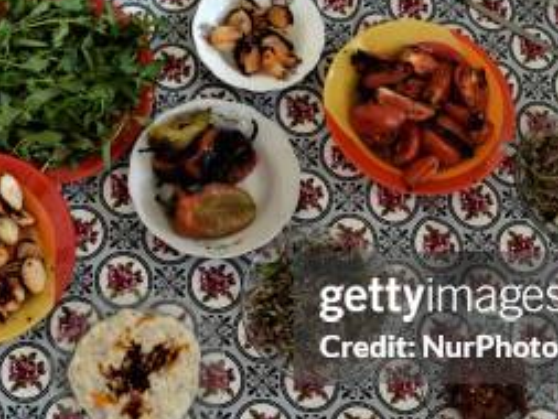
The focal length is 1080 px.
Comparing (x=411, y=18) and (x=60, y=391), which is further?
(x=411, y=18)

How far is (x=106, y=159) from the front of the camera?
170 centimetres

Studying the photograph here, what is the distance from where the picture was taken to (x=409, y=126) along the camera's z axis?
69.1 inches

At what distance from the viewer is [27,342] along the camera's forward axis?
1679 mm

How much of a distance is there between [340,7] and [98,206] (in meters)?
0.58

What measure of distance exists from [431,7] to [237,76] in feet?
1.34

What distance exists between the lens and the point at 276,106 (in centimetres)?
188

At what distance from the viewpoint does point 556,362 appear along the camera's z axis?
5.81 feet

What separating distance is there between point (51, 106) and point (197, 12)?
1.04ft

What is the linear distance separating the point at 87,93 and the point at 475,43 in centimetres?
72

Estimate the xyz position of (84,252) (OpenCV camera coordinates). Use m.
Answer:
(-0.32, 0.07, 1.74)

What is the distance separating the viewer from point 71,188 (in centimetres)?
177

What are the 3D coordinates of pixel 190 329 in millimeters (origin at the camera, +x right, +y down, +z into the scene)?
(-141, 191, 1717)

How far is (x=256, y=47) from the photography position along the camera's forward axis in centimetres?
182

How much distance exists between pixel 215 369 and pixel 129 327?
5.9 inches

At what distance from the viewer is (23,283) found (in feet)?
5.26

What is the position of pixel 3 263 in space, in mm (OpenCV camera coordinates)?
(-419, 83, 1610)

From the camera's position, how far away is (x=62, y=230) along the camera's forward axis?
1.67 m

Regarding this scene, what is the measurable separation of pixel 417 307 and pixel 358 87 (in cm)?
38
